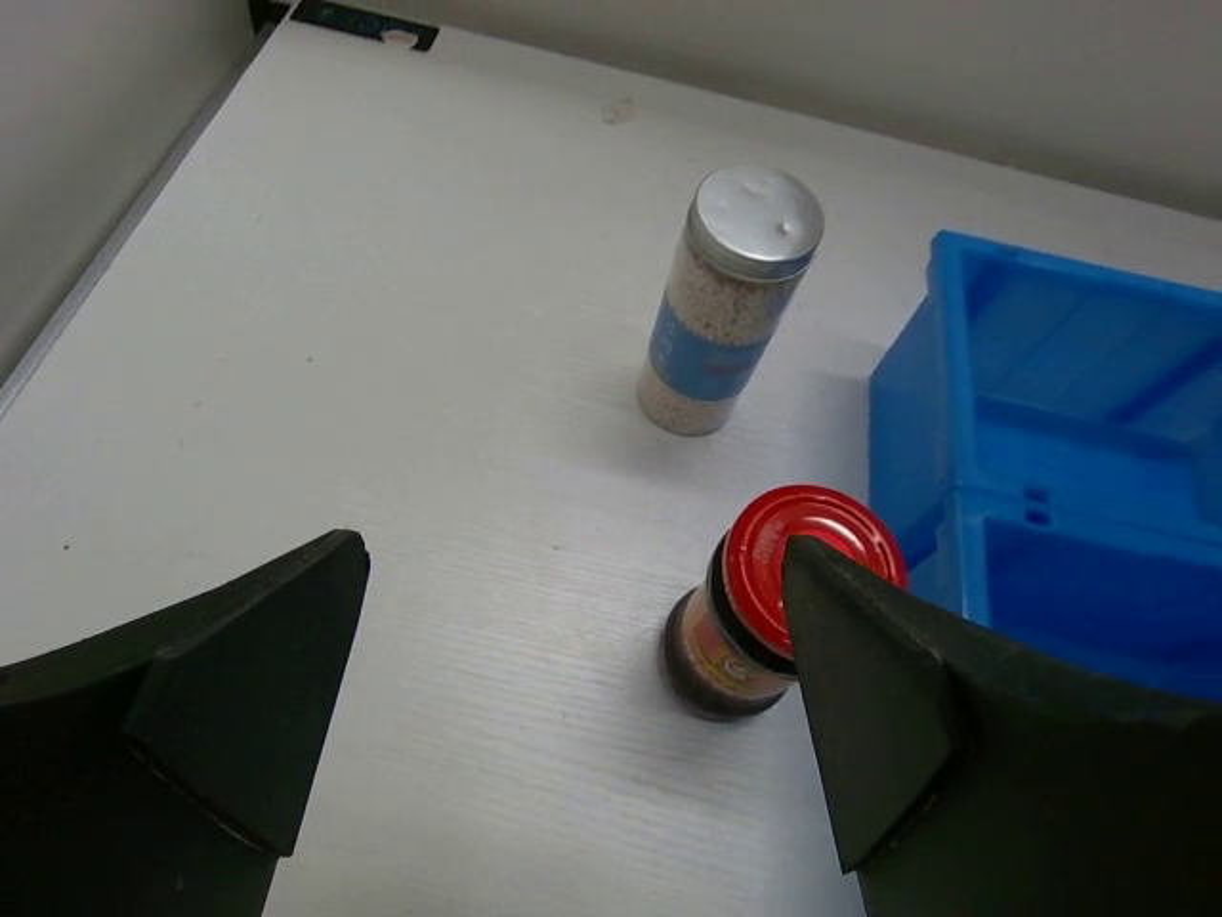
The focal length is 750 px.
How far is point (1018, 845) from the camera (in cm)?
6.6
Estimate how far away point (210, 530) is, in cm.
38.0
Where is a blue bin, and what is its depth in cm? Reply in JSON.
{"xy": [1051, 381], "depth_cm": 45.0}
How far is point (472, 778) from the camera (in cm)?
34.0
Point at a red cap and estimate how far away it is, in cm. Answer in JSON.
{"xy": [791, 511], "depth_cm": 27.0}
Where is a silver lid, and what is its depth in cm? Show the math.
Position in the image: (753, 218)
Opposite edges: (694, 202), (817, 243)
Apparent size = sqrt((817 - 694)**2 + (243 - 202)**2) = 130 px
Real size ~ 5.5 cm
Depth = focal length * real size / apparent size = 750 * 5.5 / 130 = 31.7 cm
